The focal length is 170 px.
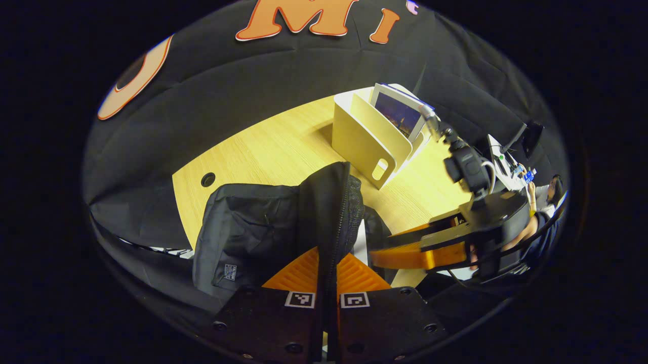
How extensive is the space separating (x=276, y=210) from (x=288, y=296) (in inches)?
11.14

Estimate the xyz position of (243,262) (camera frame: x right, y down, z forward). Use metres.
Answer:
(-0.162, 0.178, 0.265)

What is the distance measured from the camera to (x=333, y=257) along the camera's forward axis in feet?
0.341

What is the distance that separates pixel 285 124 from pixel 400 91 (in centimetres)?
42.5

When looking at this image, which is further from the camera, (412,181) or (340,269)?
(412,181)

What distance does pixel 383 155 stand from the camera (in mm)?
346

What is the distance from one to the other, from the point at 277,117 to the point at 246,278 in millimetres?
625

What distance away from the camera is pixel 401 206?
0.427 metres

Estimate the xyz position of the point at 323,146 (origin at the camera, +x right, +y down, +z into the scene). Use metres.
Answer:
(-0.001, -0.144, 0.517)

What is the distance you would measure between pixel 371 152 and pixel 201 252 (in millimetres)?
464

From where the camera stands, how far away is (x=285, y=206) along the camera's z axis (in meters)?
0.335

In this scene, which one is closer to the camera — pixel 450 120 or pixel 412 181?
pixel 412 181

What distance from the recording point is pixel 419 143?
16.36 inches

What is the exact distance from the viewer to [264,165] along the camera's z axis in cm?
46.7

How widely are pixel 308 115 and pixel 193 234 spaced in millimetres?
634

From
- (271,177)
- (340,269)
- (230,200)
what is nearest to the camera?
(340,269)

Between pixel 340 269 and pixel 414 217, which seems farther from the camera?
pixel 414 217

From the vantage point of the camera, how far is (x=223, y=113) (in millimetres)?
400

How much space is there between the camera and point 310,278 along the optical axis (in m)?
0.084

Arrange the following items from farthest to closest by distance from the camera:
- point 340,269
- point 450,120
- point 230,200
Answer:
point 450,120, point 230,200, point 340,269

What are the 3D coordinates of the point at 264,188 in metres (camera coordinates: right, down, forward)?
(-0.134, 0.007, 0.347)

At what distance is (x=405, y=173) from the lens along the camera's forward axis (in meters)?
0.488

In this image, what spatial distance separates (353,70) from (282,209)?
638 mm
